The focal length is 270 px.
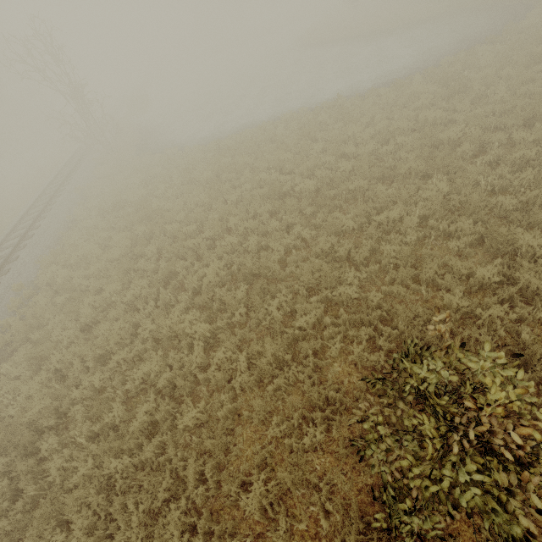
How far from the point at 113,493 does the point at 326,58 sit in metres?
30.3

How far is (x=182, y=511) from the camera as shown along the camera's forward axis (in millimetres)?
4504

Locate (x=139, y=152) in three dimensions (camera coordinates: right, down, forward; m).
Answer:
(-10.61, -9.52, 21.83)

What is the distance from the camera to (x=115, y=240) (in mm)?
11102

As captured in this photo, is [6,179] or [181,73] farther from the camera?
[181,73]

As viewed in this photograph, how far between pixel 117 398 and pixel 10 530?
2.80 meters

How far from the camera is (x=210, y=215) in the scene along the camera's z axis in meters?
10.4

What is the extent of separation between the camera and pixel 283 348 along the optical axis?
5.71 metres

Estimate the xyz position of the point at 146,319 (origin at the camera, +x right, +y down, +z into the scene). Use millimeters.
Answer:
(-3574, 1393, 7754)

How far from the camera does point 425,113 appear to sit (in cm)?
993

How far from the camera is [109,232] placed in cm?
1242

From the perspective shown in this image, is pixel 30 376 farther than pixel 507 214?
Yes

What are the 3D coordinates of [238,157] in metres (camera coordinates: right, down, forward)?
(-1.57, -5.45, 13.06)

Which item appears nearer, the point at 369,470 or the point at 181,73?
the point at 369,470

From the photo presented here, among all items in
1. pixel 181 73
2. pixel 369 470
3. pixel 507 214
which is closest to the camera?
pixel 369 470

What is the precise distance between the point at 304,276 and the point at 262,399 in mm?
2824

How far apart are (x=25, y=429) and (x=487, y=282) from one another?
1055cm

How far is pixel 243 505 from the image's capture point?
4203 millimetres

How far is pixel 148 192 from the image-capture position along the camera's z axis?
14.2m

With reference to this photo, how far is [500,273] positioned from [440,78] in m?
11.2

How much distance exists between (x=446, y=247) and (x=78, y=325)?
10.6 metres

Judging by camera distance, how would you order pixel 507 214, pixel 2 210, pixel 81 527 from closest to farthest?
pixel 81 527, pixel 507 214, pixel 2 210
